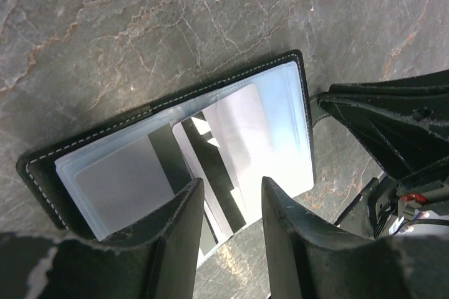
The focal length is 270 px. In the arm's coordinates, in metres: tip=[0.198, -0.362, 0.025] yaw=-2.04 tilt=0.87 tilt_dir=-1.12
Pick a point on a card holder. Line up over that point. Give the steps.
Card holder: at (36, 163)
Where the gripper would land: (220, 178)
Gap right in the picture: about -0.086 m
Gap up in the picture: about 0.023 m
Picture right, in the arm's axes = (cos(yaw), sin(yaw)) = (cos(-2.04), sin(-2.04)) = (-0.452, -0.892)
Picture up, in the arm's axes = (-sin(yaw), cos(yaw)) = (0.892, -0.452)
Move = gap right * picture right + gap up * picture up = -0.086 * (-0.452, -0.892) + 0.023 * (0.892, -0.452) = (0.059, 0.066) m
Goal = tip + move = (0.198, -0.362) + (0.059, 0.066) = (0.257, -0.296) m
Length of the move = sqrt(0.059^2 + 0.066^2) = 0.089 m
Lined up to begin with (within 0.02 m)? 0.089 >= 0.02, so no
